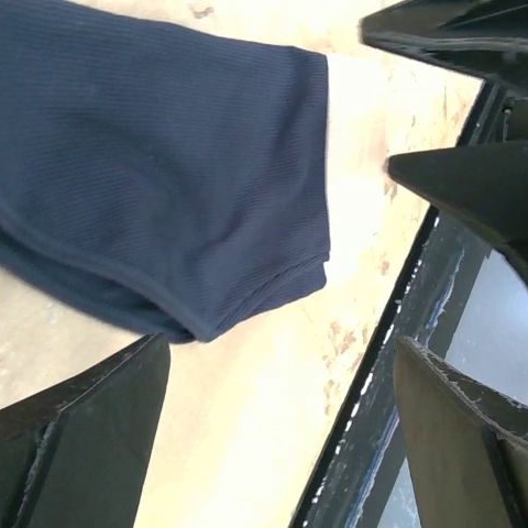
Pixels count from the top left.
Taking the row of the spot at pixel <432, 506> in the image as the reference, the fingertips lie above it.
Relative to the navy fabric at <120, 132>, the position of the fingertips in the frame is lower.
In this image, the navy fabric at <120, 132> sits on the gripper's left.
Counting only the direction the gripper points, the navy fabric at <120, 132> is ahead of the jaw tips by 9.6 centimeters.
